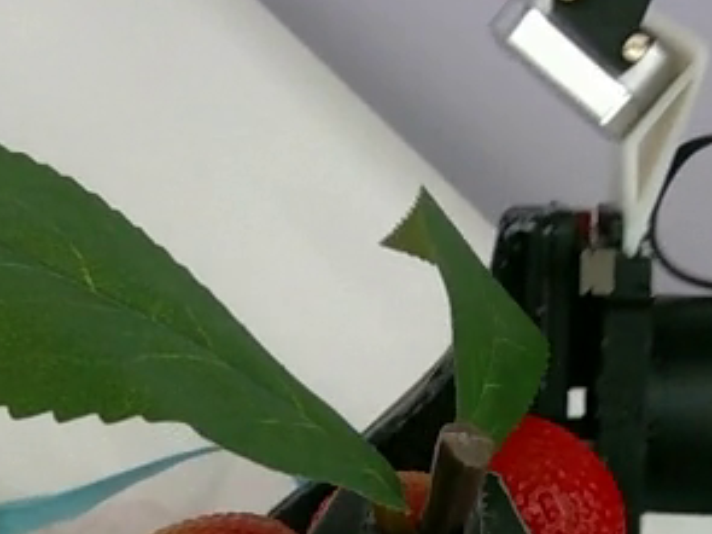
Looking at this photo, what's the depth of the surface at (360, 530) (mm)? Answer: Roughly 113mm.
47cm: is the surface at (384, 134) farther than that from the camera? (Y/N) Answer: Y.
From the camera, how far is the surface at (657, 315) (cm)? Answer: Roughly 22.2cm.
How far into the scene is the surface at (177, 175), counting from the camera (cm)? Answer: Roughly 61.2cm.
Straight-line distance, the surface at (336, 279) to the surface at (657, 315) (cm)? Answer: Roughly 39.1cm.
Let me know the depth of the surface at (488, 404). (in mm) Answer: Roughly 143mm.
